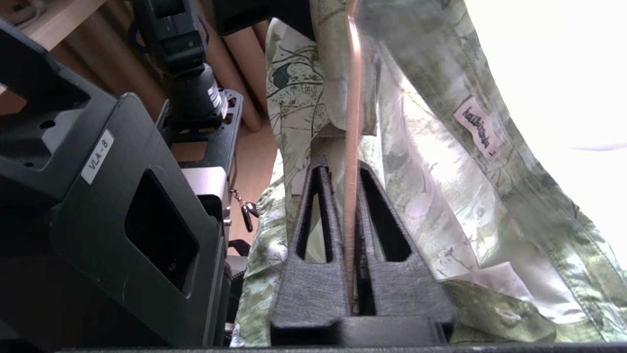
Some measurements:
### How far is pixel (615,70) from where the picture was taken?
Maybe 39.0 cm.

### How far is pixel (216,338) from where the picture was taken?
Maybe 38.2 cm.

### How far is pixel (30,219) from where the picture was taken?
Maybe 16.9 cm.

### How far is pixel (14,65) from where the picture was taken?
Maybe 19.8 cm.

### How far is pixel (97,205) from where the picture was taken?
Maybe 20.2 cm.

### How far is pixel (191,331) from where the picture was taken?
Maybe 32.4 cm.

